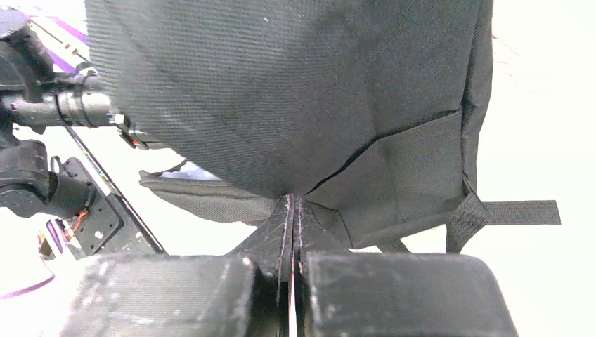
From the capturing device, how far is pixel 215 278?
3.2 centimetres

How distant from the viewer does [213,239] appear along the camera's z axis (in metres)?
0.404

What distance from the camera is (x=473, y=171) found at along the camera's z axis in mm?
259

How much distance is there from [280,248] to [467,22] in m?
0.108

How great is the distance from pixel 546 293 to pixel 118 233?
529 millimetres

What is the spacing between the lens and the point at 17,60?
10.87 inches

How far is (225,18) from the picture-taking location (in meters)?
0.078

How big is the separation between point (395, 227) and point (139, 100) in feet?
0.941

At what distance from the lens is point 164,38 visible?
77 millimetres

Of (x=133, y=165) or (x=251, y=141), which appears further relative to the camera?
(x=133, y=165)

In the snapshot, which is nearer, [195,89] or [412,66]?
[195,89]

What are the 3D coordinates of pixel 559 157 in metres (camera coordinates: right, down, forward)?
(0.274, -0.013, 0.318)

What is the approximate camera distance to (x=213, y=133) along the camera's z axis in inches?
3.75

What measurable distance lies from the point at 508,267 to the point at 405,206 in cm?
12.3

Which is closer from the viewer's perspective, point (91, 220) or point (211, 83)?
point (211, 83)

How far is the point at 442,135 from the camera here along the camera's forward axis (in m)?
0.189

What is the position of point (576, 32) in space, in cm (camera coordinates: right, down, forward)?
(33.2, -16.4, 36.1)

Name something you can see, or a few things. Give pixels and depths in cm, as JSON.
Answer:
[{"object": "black outer fabric", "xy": [281, 91], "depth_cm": 9.6}]
